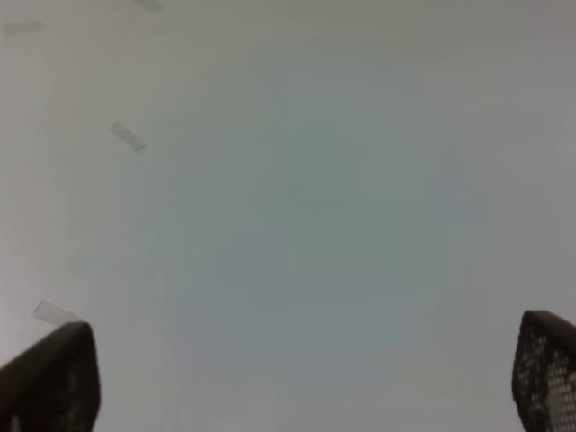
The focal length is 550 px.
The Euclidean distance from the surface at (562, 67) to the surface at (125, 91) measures 375 mm.
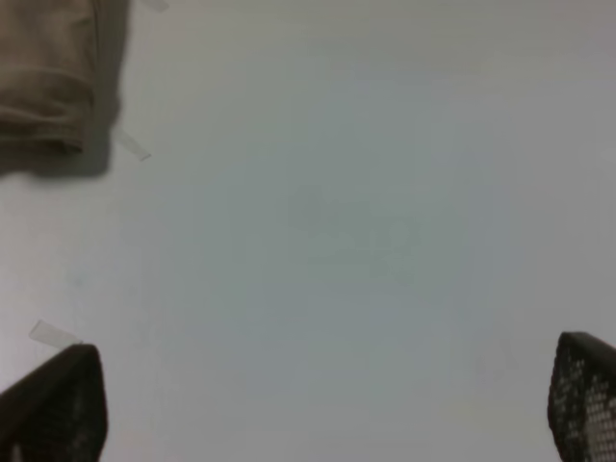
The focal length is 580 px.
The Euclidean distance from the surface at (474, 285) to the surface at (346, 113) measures 158 mm.
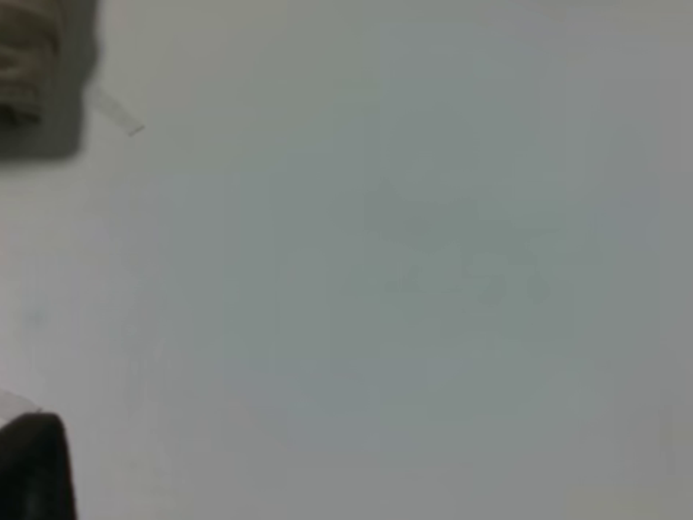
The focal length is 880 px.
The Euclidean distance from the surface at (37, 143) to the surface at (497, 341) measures 219 mm.
